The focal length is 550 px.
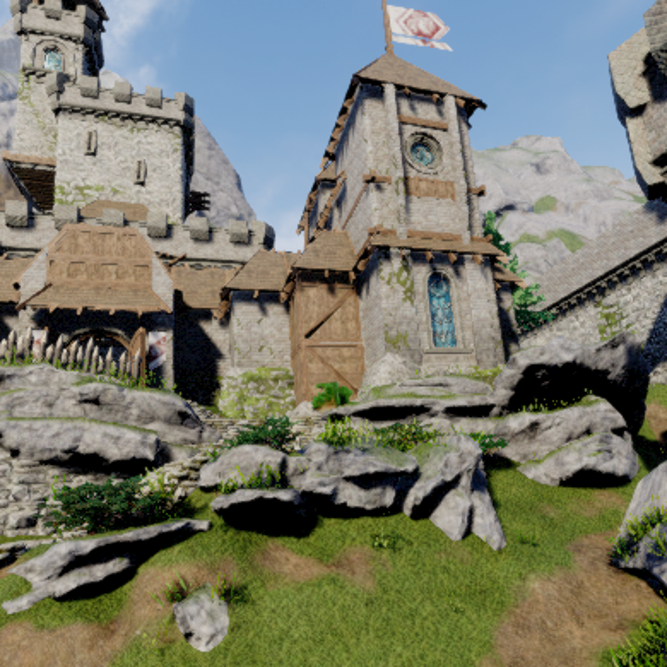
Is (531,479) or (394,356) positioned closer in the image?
(531,479)

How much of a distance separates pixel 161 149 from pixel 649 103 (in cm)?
4764

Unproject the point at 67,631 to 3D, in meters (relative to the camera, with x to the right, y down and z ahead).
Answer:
(-4.86, 5.60, 10.74)

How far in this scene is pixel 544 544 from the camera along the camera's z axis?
1395 cm

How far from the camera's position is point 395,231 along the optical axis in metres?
26.2

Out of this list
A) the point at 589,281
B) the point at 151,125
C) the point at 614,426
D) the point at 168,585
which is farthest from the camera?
the point at 151,125

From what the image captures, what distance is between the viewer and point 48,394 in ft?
62.1

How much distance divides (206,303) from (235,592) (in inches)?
870

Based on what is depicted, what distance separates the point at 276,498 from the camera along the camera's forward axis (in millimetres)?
12718

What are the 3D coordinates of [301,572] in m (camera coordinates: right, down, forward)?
(-0.65, 5.46, 12.40)

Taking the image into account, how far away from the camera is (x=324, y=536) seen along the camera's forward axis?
13605 mm

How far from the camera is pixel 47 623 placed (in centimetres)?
1093

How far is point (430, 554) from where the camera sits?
13.1 metres

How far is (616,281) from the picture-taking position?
31.7 m

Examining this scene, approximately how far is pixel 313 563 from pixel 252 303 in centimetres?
1880

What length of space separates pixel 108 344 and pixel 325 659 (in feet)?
110

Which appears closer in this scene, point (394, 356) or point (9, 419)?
point (9, 419)

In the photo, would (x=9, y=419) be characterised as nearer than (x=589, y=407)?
Yes

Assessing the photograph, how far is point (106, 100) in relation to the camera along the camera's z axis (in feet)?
175

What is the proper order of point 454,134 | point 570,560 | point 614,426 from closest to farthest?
point 570,560 < point 614,426 < point 454,134

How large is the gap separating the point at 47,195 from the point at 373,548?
167 ft

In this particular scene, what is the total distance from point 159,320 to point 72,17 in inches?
1750

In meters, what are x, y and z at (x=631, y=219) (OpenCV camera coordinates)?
(17.57, -6.66, 30.29)
